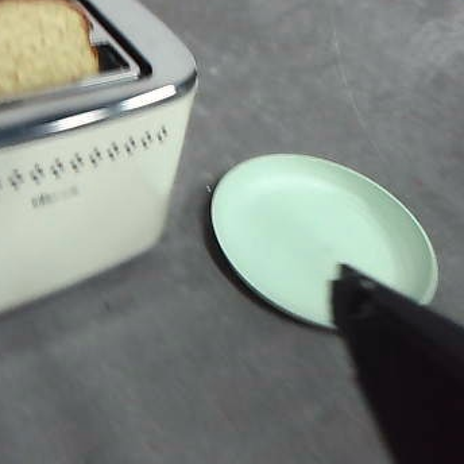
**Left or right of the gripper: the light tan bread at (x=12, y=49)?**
left

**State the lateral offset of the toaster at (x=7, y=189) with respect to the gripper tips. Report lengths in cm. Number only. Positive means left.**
+8.5

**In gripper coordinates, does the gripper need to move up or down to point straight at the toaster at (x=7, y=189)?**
down

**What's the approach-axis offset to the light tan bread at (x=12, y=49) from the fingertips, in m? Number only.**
0.246

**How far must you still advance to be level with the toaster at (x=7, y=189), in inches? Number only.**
8.6

